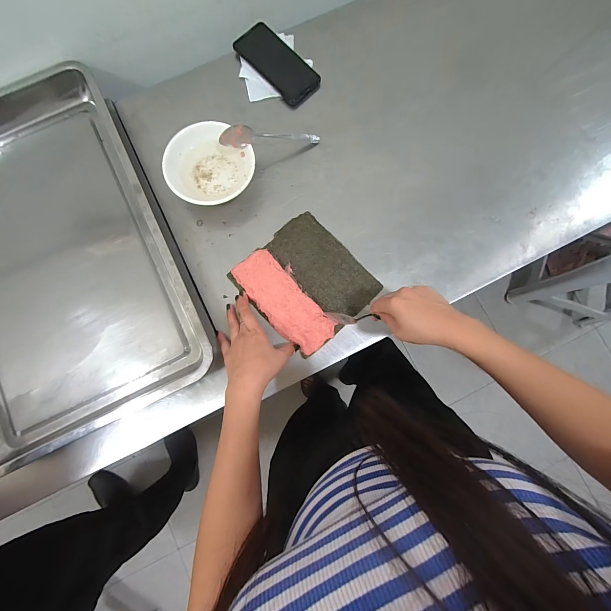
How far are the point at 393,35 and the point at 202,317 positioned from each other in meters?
0.630

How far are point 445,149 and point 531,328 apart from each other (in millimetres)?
1144

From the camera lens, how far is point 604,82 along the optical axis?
1.753 feet

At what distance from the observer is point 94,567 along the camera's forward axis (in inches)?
24.55

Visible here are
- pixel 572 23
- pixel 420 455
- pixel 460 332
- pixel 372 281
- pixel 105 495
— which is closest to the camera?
pixel 420 455

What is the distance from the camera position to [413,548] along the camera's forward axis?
0.146 m

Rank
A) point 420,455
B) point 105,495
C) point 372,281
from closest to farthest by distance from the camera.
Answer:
point 420,455
point 372,281
point 105,495

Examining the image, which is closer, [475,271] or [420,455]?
[420,455]

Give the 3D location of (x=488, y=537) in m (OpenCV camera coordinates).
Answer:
(0.083, 0.105, 0.130)

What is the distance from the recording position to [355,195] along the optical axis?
1.713 feet

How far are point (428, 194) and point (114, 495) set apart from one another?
61.05 inches

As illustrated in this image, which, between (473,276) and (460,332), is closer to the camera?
(460,332)

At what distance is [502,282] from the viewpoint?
1297 mm

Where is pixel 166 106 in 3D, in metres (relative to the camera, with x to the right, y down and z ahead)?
(-0.254, -0.362, 0.526)

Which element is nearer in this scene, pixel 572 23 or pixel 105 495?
pixel 572 23

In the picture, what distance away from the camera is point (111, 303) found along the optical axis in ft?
1.615

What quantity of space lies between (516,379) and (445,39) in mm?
635

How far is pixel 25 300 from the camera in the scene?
493 millimetres

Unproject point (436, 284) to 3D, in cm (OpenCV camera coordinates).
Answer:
(22.1, -3.5, 48.9)

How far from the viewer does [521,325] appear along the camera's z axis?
130.6 cm

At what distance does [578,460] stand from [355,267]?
1.159ft

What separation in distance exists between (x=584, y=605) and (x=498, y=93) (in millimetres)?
722

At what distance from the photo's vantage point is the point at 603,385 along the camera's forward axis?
1.261m
